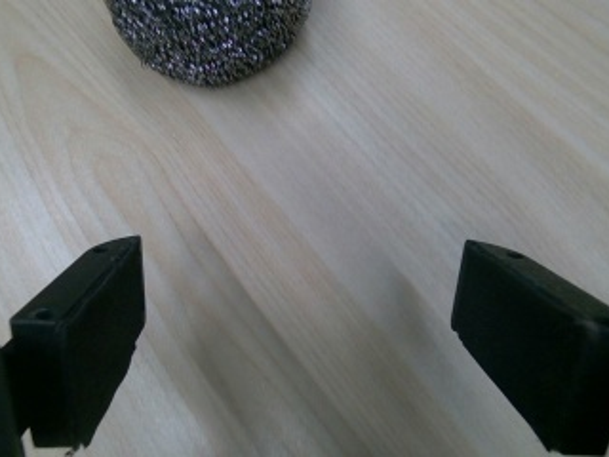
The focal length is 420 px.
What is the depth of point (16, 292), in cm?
12.6
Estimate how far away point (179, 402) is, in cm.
11.6
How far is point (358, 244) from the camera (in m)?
0.122
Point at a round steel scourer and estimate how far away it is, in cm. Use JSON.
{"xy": [206, 42], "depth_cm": 11.3}
